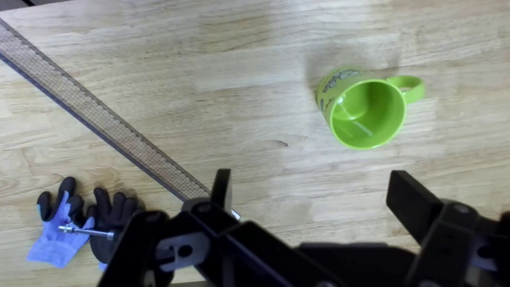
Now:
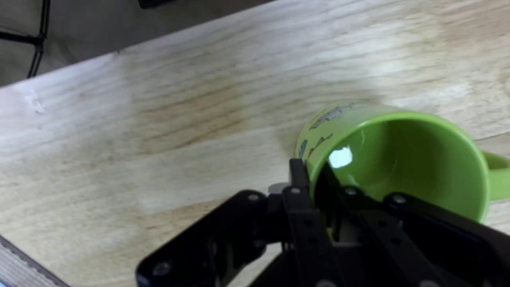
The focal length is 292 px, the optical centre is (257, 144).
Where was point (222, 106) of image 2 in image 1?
[256, 28]
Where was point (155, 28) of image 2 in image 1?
out of view
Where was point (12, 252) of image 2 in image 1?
[103, 109]
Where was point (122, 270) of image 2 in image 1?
[177, 126]
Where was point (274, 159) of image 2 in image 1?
[282, 65]
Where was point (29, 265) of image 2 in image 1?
[115, 118]
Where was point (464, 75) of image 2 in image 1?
[398, 28]
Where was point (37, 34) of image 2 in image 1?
out of view
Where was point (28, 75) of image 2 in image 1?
out of view
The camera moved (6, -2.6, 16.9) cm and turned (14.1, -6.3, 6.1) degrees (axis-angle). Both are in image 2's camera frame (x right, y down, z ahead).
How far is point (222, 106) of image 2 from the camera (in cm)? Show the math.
In image 1: (256, 28)
Lens distortion: small
With the camera's turn undone = (256, 28) rotated by (-14.1, 6.3, -6.1) degrees = (279, 104)
Disparity in x = 279 - 222 = 57 px
Pixels from centre = 279 - 257 = 22 px
Depth = (focal length * move right - pixels from centre * move ahead) / disparity = (292 * 6 - 22 * 16.9) / 57 = (1752 - 371.8) / 57 = 1380.2 / 57 = 24.2 cm
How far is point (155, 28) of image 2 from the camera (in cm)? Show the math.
In image 1: out of view, so can't triangulate
Estimated depth ≈ 90.5 cm
